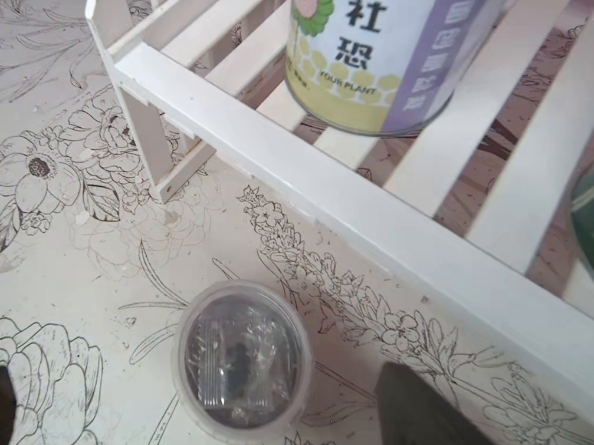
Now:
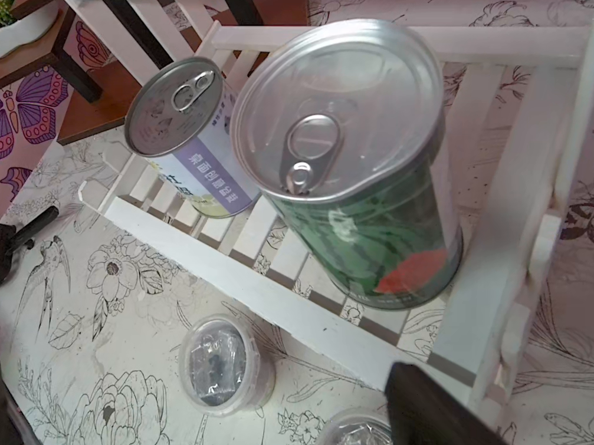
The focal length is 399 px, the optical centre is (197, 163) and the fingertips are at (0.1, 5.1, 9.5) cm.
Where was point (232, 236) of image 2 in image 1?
[379, 168]
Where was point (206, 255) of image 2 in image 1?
[345, 185]
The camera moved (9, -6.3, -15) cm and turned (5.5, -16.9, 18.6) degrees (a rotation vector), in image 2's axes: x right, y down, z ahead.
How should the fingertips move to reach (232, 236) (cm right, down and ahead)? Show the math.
Match in image 1: (379, 168)
Lens distortion: small
Without the rotation = (379, 168) rotated by (-5.5, 16.9, -18.6) degrees = (543, 119)
Parallax in x = 543 - 232 = 311 px
Pixels from centre = 543 - 197 = 346 px
Depth = (focal length × move right - pixels from centre × move ahead) / parallax = (399 × 9 - 346 × (-15)) / 311 = (3591 - (-5190)) / 311 = 8781 / 311 = 28.2 cm
Right of the camera ≈ 2.5 cm
Down from the camera ≈ 4.8 cm
Offset = (right, down, depth) - fingertips = (2.5, 4.8, 28.2) - (0.1, 5.1, 9.5) = (2.4, -0.3, 18.7) cm
Between the fingers? no
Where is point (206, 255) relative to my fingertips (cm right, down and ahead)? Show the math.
Match in image 1: (345, 185)
Lens distortion: small
Without the rotation = (345, 185) rotated by (-5.5, 16.9, -18.6) degrees = (505, 152)
Parallax in x = 505 - 206 = 299 px
Pixels from centre = 505 - 197 = 308 px
Depth = (focal length × move right - pixels from centre × move ahead) / parallax = (399 × 9 - 308 × (-15)) / 299 = (3591 - (-4620)) / 299 = 8211 / 299 = 27.5 cm
Right of the camera ≈ 0.7 cm
Down from the camera ≈ 5.9 cm
Offset = (right, down, depth) - fingertips = (0.7, 5.9, 27.5) - (0.1, 5.1, 9.5) = (0.6, 0.8, 18.0) cm
Between the fingers? no
